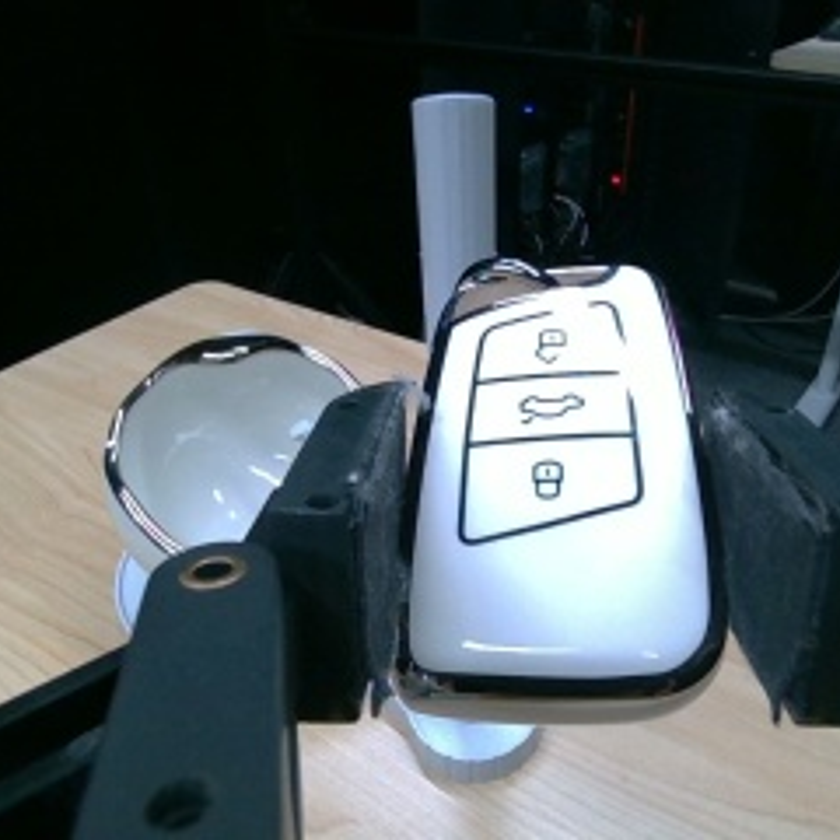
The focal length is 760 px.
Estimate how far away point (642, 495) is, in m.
0.094
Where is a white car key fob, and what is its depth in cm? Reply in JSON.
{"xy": [568, 607], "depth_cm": 8.6}
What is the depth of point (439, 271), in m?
0.206
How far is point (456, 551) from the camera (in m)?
0.092
